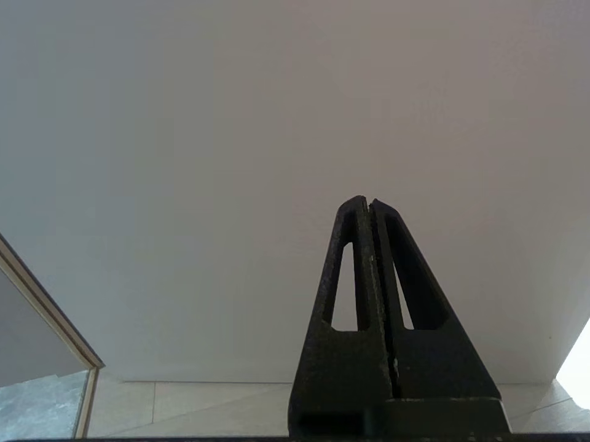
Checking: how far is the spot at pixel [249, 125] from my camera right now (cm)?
47.0
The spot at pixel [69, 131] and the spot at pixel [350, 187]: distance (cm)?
34.7
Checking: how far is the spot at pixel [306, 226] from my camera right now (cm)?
56.2
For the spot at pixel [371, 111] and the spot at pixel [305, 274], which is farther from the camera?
spot at pixel [305, 274]
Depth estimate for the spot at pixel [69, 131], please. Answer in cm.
50.5
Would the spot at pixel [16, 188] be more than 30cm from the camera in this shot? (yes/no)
Yes.
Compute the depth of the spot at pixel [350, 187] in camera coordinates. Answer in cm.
50.9
